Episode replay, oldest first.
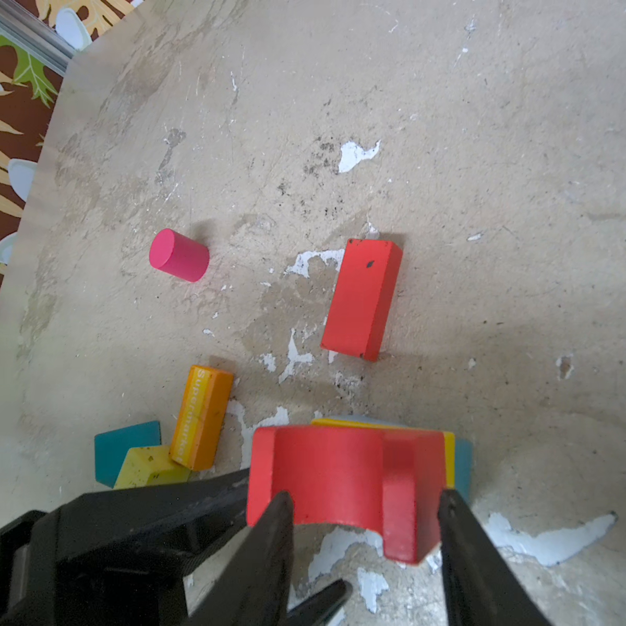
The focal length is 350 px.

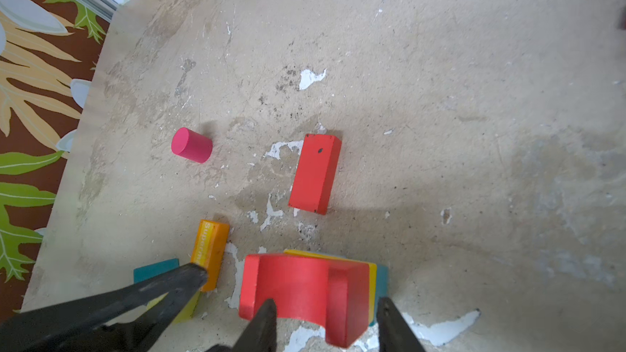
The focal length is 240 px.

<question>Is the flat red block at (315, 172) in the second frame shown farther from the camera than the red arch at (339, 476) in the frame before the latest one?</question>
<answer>Yep.</answer>
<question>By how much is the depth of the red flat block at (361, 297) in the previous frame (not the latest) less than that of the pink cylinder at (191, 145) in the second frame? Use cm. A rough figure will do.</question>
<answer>8 centimeters.</answer>
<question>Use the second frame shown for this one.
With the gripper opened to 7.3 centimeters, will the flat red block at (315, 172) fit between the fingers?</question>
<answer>Yep.</answer>
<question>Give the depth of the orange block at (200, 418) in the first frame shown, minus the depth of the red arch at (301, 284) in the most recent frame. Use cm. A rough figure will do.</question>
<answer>10 centimeters.</answer>
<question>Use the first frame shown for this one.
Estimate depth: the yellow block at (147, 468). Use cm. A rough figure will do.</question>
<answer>21 centimeters.</answer>
